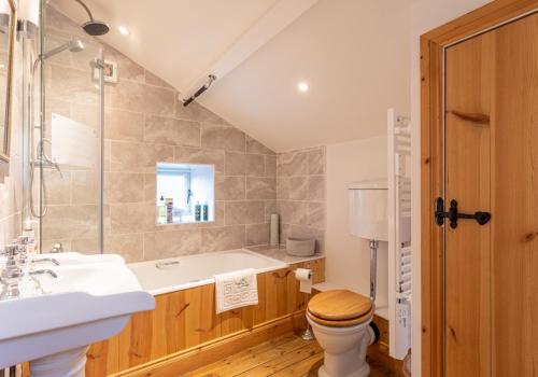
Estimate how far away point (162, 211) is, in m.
2.836
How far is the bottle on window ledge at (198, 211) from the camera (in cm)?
306.9
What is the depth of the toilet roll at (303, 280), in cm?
245.5
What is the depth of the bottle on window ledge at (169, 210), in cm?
285.5
